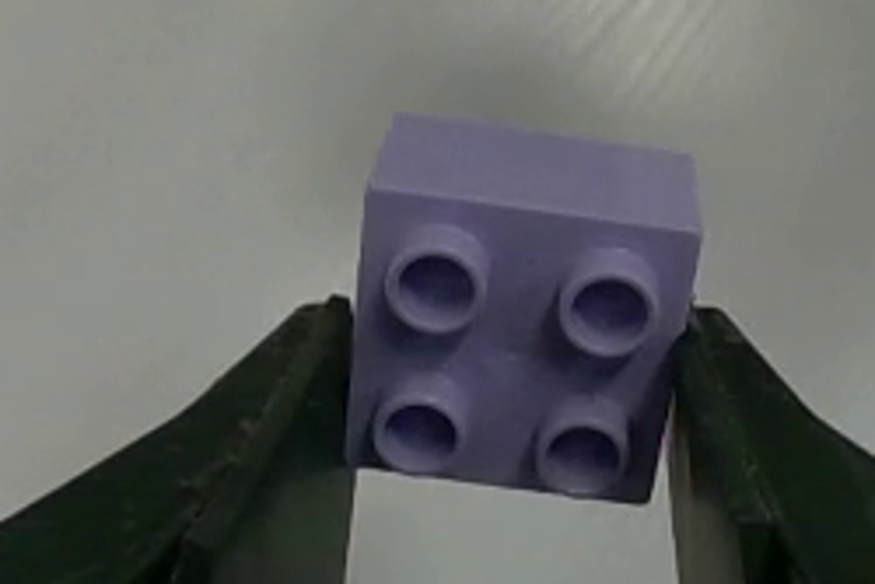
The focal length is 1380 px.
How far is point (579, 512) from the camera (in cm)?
38.6
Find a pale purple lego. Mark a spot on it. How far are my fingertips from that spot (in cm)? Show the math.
Where the fingertips would meet: pixel (511, 340), depth ≈ 14.9 cm
Pale purple lego: pixel (526, 292), depth ≈ 12.6 cm
Ahead = object depth − fingertip depth = 12.6 − 14.9 = -2.3 cm
Right of the fingertips ≈ 0.2 cm
Down from the fingertips ≈ -0.7 cm
Distance = √(ahead² + right² + down²) = √((-2.3)² + 0.2² + (-0.7)²) = 2.4 cm
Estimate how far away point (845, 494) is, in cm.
9.1
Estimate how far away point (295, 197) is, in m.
0.396
